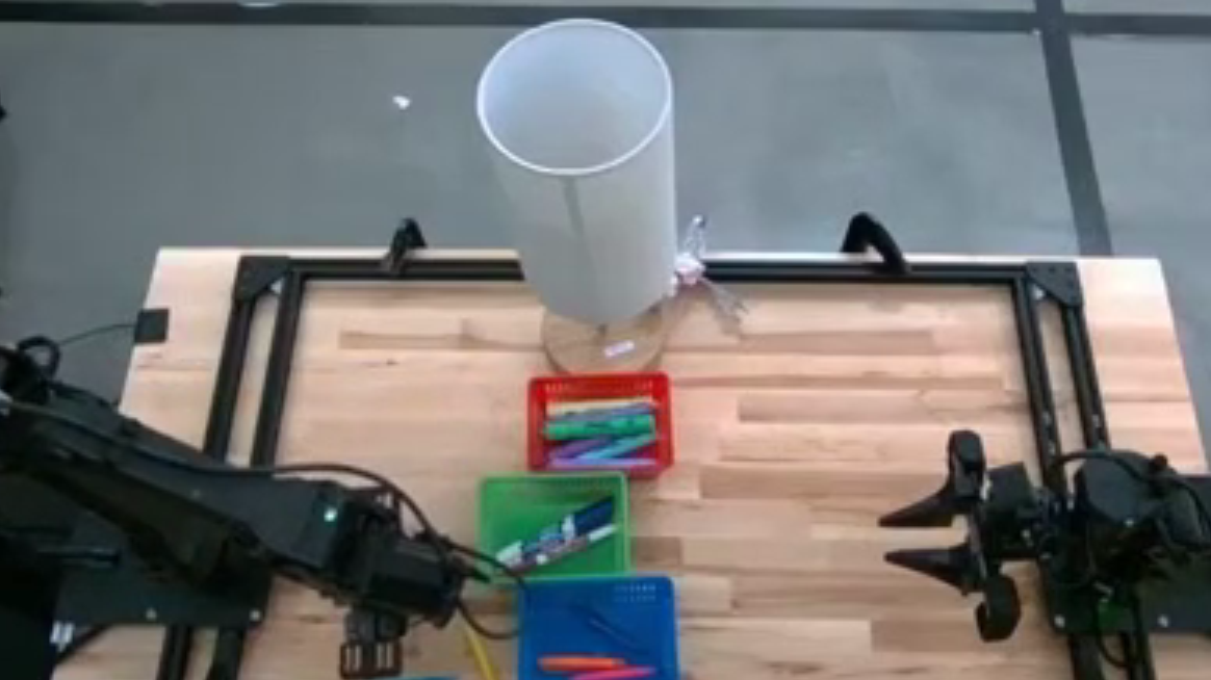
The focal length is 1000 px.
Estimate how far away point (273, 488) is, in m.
0.74
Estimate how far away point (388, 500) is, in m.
0.94
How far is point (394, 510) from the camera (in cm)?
94.2
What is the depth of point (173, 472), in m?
0.70
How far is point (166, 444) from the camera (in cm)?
70.4
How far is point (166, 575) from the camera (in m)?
0.90
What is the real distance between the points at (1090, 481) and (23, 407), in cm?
80.8
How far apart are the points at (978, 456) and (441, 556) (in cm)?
48.3
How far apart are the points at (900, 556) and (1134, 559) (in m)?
0.22
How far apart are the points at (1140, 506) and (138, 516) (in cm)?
82.0
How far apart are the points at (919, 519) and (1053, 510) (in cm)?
11.4
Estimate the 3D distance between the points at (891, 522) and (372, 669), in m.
0.49
